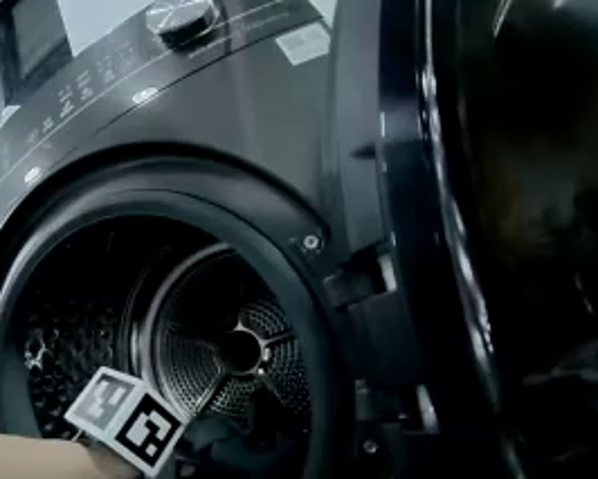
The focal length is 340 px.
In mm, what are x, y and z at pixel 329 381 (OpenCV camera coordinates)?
(25, 91, 224)

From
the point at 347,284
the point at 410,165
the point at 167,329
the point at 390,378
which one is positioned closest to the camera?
the point at 410,165

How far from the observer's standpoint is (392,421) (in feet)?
0.580

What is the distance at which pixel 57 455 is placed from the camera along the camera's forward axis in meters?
0.184

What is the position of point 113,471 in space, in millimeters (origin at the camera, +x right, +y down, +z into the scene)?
(-145, 197, 212)

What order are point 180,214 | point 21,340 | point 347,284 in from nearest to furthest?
point 347,284
point 180,214
point 21,340

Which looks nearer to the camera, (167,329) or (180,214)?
(180,214)

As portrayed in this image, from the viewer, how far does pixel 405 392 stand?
17.4 cm

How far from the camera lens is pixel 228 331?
0.696m

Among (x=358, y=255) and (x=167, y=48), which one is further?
(x=167, y=48)

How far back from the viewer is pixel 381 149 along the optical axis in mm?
166

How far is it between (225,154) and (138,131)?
82 millimetres

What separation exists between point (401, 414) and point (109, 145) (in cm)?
29.4

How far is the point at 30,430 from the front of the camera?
278 mm

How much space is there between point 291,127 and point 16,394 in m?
0.420

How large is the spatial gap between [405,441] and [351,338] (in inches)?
2.75

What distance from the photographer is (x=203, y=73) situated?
0.276 m

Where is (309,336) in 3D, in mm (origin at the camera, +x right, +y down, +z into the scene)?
(9, 64, 233)

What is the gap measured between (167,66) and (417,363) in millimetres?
289

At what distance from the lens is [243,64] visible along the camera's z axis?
275mm

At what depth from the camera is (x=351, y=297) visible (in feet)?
0.646

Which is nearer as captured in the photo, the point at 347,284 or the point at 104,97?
the point at 347,284

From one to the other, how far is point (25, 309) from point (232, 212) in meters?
0.283
